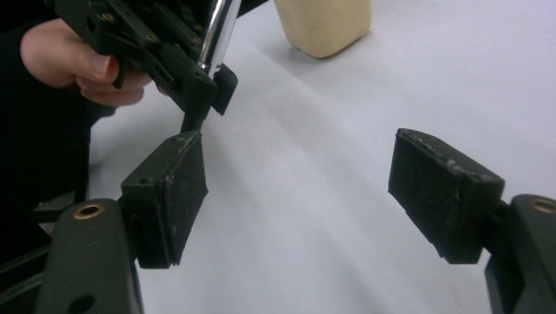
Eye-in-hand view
<question>Estimate the camera's range to the cream cup at [324, 22].</question>
<answer>28.3 cm</answer>
<question>how far between the spot at [421, 141] and the spot at [75, 237]</question>
<answer>9.9 cm</answer>
<question>Determine whether the spot at [530, 121] is located at a distance greater than 11 cm from the camera. (yes/no)</question>
<answer>Yes</answer>
<question>Does the spot at [75, 237] appear deeper in the image than the spot at [34, 147]? (yes/no)</question>
<answer>No</answer>
<question>Is it the spot at [380, 194] or the spot at [421, 141] that's farther from the camera?</question>
<answer>The spot at [380, 194]</answer>
<question>Let me know the depth of the spot at [363, 203].</question>
<answer>19.4 cm</answer>
<question>Can you tell if the spot at [324, 198] is more than 50 cm away from the camera? (yes/no)</question>
<answer>No</answer>
